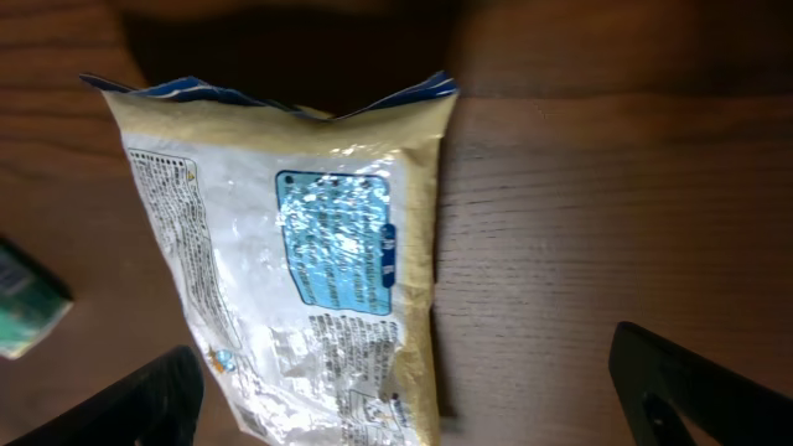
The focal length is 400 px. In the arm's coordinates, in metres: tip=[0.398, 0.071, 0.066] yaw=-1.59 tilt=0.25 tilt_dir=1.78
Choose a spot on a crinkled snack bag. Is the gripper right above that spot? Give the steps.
Crinkled snack bag: at (288, 191)
Where the gripper would land: (427, 262)
Gap right in the image ~ -0.042 m
Gap up in the image ~ 0.025 m
Image right, in the arm's axes = (cos(yaw), sin(yaw)) = (cos(-1.59), sin(-1.59)) = (-0.019, -1.000)
Image up, in the arm's axes = (-sin(yaw), cos(yaw)) = (1.000, -0.019)
Move = gap right * image right + gap up * image up = -0.042 * (-0.019, -1.000) + 0.025 * (1.000, -0.019) = (0.026, 0.042) m
Goal = tip + move = (0.398, 0.071) + (0.026, 0.042) = (0.424, 0.113) m
Distance to move = sqrt(0.026**2 + 0.042**2) = 0.049 m
Lined up (within 0.02 m)? 0.049 >= 0.02, so no
